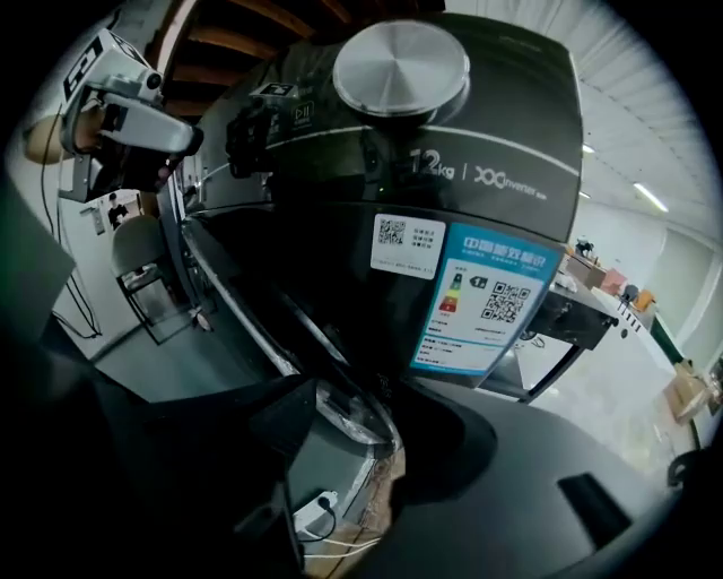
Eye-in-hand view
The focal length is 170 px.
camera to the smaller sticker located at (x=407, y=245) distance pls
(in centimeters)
8.8

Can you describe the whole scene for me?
A dark front-loading washing machine with a silver knob and two stickers on its front fills the middle of a wide, distorted view, with its door open. On the left are another gripper-like device and a chair, and on the right is a bright room with tables, assorted items and ceiling lights. The dark and grey parts of the gripper show along the bottom.

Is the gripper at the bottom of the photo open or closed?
It looks open, with a gap between the parts on its two sides.

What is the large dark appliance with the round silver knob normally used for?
It is normally used for washing clothes.

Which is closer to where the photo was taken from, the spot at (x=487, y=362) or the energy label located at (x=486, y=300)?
energy label located at (x=486, y=300)

